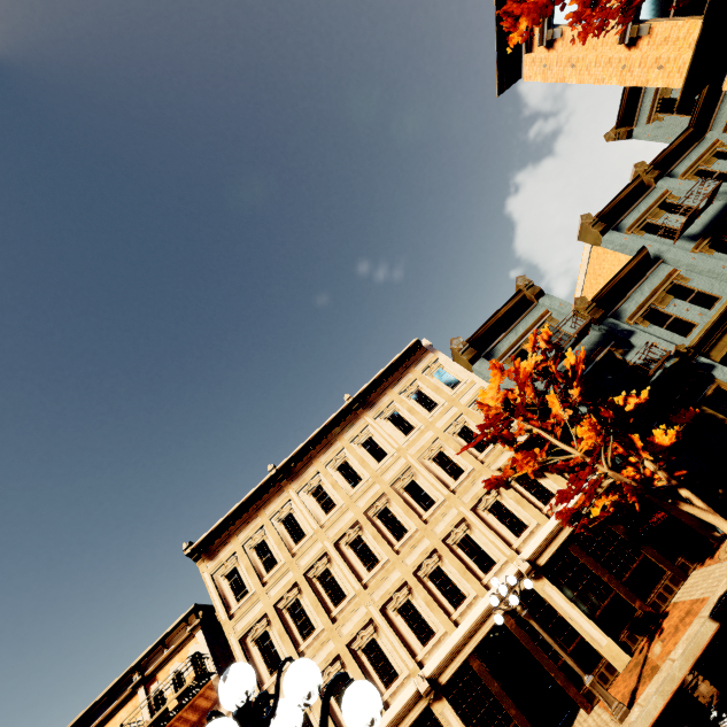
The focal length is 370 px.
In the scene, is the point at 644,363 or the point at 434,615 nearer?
the point at 434,615

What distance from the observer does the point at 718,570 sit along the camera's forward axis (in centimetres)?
987

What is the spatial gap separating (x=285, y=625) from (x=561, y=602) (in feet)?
33.2

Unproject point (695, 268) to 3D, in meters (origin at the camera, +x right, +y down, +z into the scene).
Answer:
(15.28, -4.38, 16.92)

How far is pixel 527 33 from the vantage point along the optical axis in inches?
350

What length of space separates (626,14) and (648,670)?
15.4 meters

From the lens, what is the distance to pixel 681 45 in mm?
11562

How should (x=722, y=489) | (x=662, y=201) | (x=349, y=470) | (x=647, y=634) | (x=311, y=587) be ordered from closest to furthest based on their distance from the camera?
(x=647, y=634) → (x=722, y=489) → (x=311, y=587) → (x=349, y=470) → (x=662, y=201)

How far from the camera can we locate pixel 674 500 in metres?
10.9

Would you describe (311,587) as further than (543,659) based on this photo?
Yes

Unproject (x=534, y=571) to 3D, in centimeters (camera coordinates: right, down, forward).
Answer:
(585, 711, 1258)

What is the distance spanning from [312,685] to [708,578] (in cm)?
1310

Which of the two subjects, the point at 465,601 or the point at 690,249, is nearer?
the point at 465,601

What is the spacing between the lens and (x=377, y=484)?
16.3m

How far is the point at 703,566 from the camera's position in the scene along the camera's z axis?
1120 cm

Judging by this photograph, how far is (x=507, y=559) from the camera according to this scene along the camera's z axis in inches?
526

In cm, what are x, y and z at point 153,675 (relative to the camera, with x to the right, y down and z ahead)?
(-896, 1333, 1568)

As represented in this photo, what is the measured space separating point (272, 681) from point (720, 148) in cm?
3402

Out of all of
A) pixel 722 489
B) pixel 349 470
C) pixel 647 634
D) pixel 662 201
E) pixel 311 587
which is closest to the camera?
pixel 647 634

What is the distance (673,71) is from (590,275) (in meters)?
11.3

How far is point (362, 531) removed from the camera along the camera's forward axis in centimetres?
1548

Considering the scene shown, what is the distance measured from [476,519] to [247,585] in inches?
394

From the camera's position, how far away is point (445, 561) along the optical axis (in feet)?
45.7
